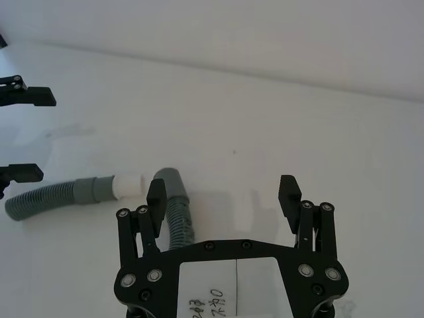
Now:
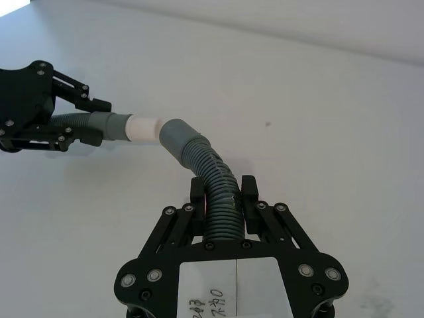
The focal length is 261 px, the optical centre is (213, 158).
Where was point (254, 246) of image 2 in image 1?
on the gripper
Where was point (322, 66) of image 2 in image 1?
[258, 127]
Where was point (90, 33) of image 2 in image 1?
[59, 105]
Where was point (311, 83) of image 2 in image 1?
[250, 141]
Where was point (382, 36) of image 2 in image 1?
[302, 102]
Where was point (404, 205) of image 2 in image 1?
hidden
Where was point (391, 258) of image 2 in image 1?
hidden
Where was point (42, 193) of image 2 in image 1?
[9, 255]
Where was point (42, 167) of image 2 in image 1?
[9, 230]
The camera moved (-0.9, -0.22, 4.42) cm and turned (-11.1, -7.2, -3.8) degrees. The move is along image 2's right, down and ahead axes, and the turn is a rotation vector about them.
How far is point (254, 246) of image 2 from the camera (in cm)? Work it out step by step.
Same point in image 1: it moves with the camera, so can't triangulate
Depth by eye ≈ 11.8 cm
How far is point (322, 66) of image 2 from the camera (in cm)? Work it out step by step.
Same point in image 1: (258, 127)
Lens distortion: small
Without the rotation = (258, 127) rotated by (11.1, 7.2, 3.8) degrees = (299, 76)
Disparity in x = 299 − 322 = -23 px
Pixels from centre = 299 − 213 = 86 px
Depth = (focal length × move right − pixels from centre × move ahead) / disparity = (261 × (-0.9) − 86 × 4.42) / (-23) = (-234.9 − 380.12) / (-23) = -615.02 / (-23) = 26.7 cm
